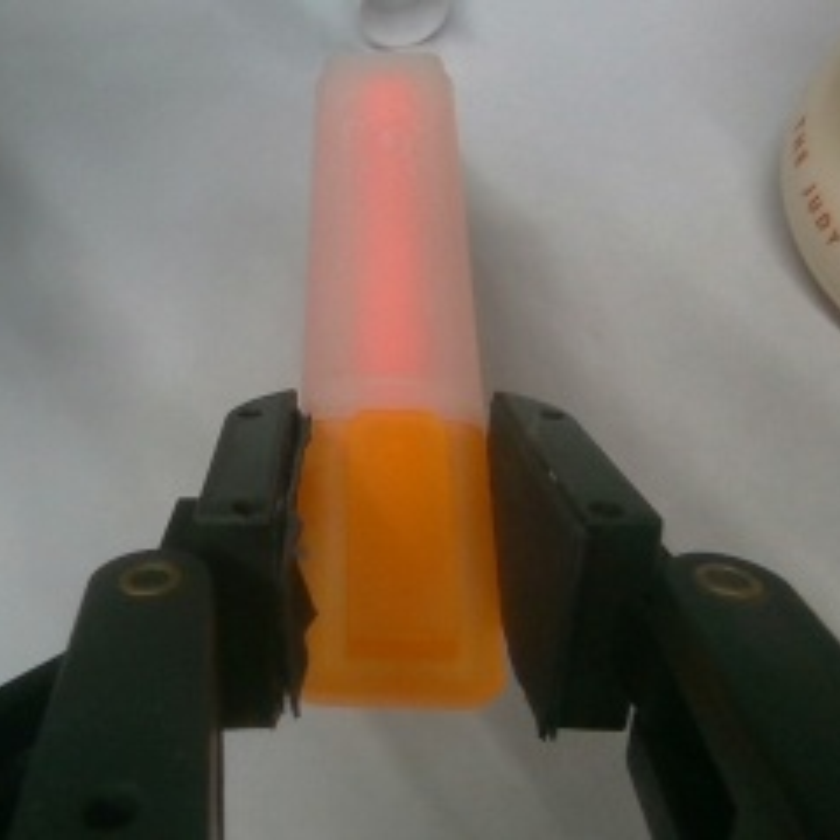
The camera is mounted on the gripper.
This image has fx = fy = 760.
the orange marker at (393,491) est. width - 2.1 cm
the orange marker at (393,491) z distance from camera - 8.1 cm
